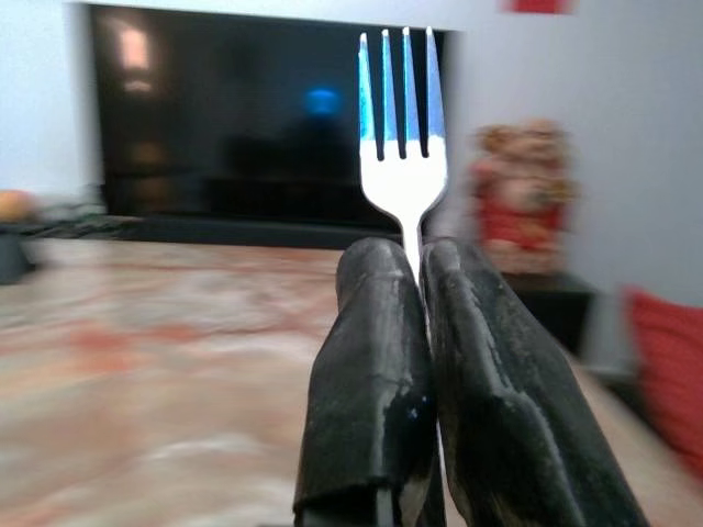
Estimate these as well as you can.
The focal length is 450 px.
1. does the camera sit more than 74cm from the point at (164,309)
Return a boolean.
false
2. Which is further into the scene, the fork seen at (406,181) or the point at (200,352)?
Ranking the fork seen at (406,181) and the point at (200,352) by depth, the farther comes out as the point at (200,352).
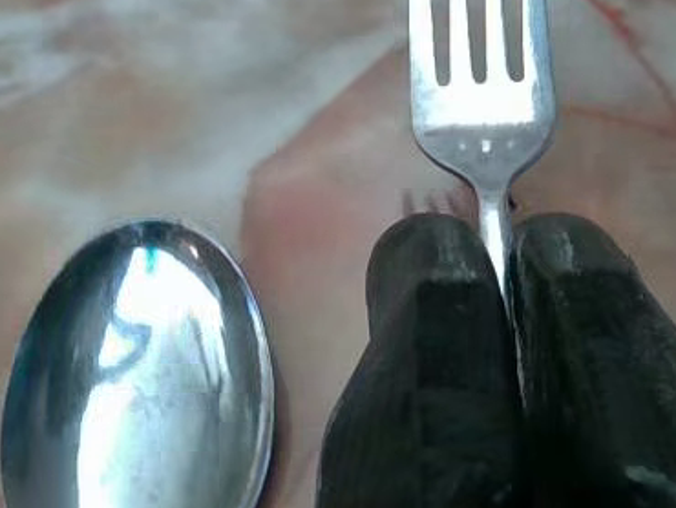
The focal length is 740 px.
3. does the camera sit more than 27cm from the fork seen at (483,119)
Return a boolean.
false
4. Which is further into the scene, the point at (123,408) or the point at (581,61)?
Ranking the point at (123,408) and the point at (581,61) by depth, the farther comes out as the point at (581,61).
